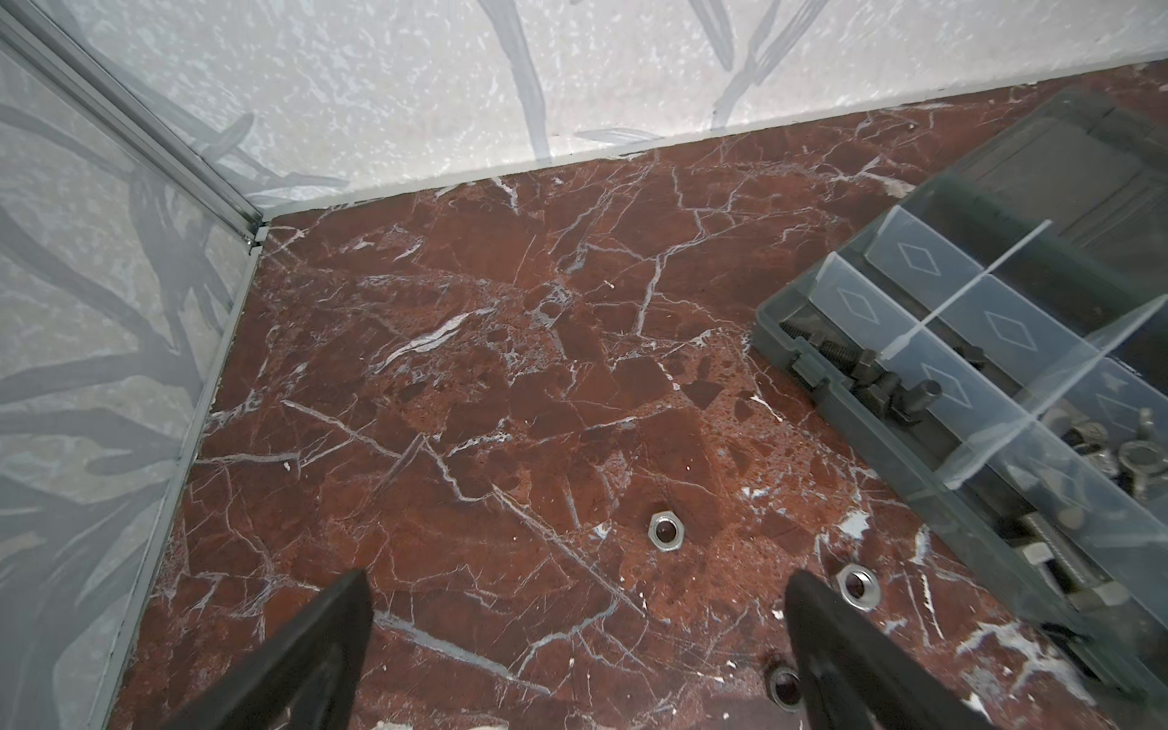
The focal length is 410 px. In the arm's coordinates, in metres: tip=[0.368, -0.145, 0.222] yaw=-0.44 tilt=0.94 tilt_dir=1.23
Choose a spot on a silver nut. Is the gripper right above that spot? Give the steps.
Silver nut: pixel (667, 528)
Going straight down, the gripper lands at: (619, 591)
Error right in the picture: about 0.036 m
Error up in the picture: about 0.038 m
Picture right, in the arm's axes = (cos(yaw), sin(yaw)) = (cos(-0.44), sin(-0.44)) = (0.905, -0.426)
Picture up, in the arm's axes = (-sin(yaw), cos(yaw)) = (0.426, 0.905)
Move = error right * picture right + error up * picture up = 0.036 * (0.905, -0.426) + 0.038 * (0.426, 0.905) = (0.049, 0.019) m
New position = tip + move = (0.368, -0.145) + (0.049, 0.019) = (0.417, -0.126) m
Distance to move = sqrt(0.049^2 + 0.019^2) = 0.053 m
Lined up (within 0.02 m)? 0.053 >= 0.02, so no
